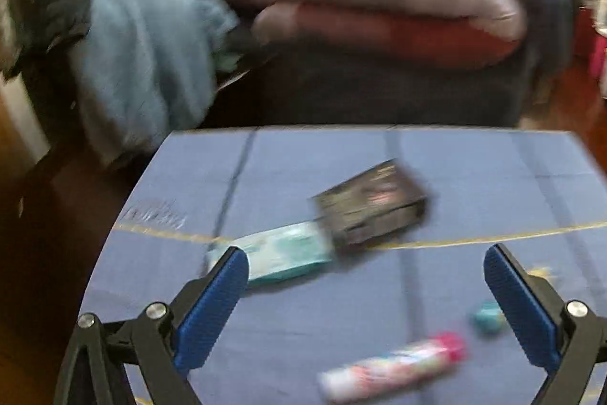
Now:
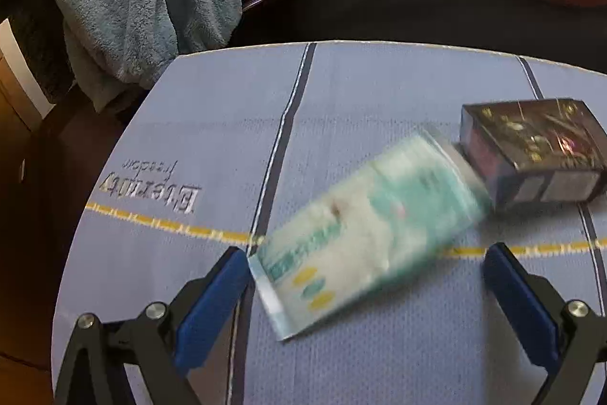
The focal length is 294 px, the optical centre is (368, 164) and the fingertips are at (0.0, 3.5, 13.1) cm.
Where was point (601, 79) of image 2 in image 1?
[466, 136]
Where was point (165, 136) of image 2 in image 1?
[165, 185]
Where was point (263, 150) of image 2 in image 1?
[220, 195]
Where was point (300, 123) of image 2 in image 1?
[242, 181]
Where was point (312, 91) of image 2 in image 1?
[250, 161]
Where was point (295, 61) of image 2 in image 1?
[241, 142]
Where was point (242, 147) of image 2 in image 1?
[208, 193]
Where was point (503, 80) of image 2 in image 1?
[368, 150]
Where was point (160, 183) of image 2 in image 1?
[164, 212]
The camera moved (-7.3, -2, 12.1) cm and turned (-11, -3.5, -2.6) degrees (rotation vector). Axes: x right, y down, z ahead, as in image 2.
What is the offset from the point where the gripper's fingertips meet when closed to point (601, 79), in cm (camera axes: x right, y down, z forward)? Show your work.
In image 1: (466, 136)
Lens distortion: too large to triangulate
Depth: about 19.5 cm
Right of the camera: about 21.2 cm
Down from the camera: about -7.7 cm
From the fingertips = (right, down, depth) - fingertips = (21.2, -7.7, 19.5) - (0.0, 3.5, 13.1) = (21.2, -11.2, 6.4) cm
Between the fingers? no
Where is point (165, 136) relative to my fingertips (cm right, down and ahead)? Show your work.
In image 1: (165, 185)
Lens distortion: too large to triangulate
Depth: about 16.0 cm
Right of the camera: about -13.3 cm
Down from the camera: about -1.9 cm
From the fingertips = (right, down, depth) - fingertips = (-13.3, -1.9, 16.0) - (0.0, 3.5, 13.1) = (-13.3, -5.4, 2.9) cm
Between the fingers? no
